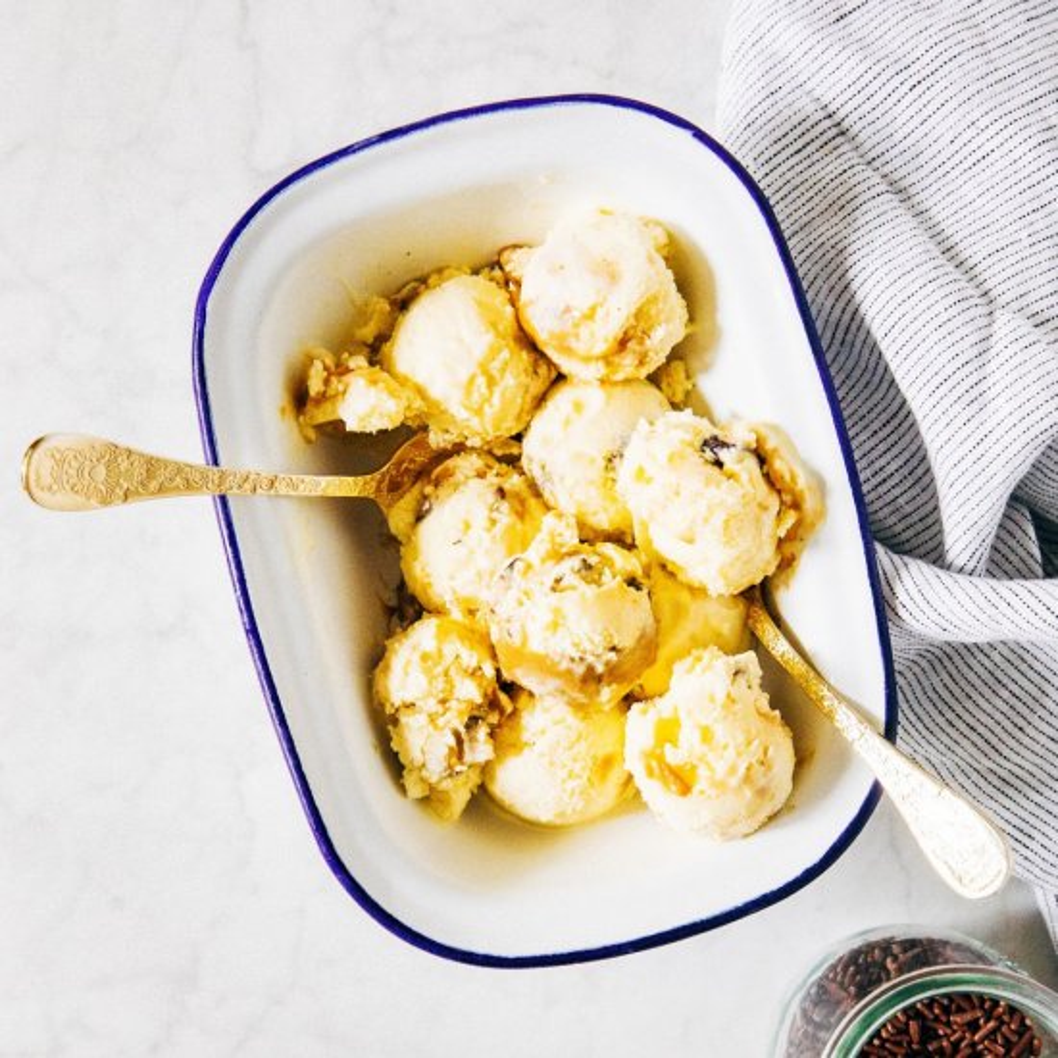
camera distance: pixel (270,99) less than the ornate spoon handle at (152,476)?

no

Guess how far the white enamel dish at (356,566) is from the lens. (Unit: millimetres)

617 millimetres

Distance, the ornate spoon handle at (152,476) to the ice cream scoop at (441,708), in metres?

0.106 metres

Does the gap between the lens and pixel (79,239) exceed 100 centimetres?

no

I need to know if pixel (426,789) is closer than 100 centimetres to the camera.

yes

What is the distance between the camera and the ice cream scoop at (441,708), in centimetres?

59.2 centimetres

